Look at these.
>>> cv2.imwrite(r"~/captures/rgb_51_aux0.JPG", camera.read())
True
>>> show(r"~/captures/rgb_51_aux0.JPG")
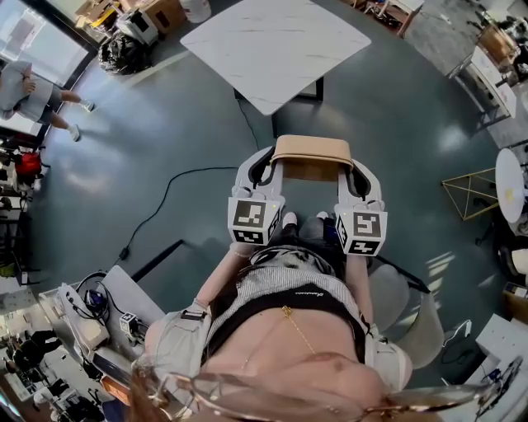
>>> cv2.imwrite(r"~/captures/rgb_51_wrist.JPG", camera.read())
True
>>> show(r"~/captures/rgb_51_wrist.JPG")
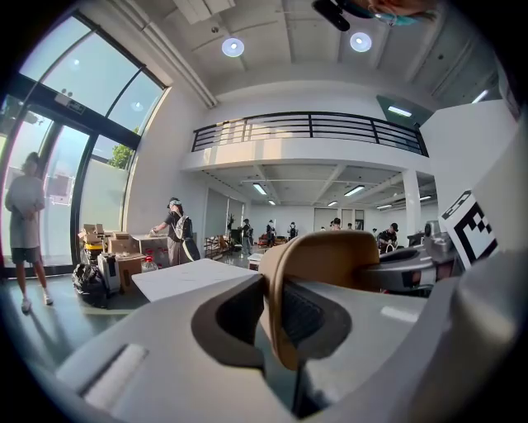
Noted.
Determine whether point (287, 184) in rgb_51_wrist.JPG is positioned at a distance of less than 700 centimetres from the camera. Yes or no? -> yes
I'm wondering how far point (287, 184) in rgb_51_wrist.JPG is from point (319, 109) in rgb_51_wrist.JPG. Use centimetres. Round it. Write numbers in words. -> two hundred forty-four centimetres
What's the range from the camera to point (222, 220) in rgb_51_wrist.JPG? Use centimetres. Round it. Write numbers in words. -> four hundred ninety-three centimetres
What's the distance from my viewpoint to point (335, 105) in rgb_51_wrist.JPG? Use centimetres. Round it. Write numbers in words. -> two hundred thirteen centimetres
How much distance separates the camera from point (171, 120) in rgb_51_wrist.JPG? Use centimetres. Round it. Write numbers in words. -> two hundred twelve centimetres
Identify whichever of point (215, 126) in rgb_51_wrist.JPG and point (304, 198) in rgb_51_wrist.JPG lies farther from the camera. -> point (304, 198) in rgb_51_wrist.JPG
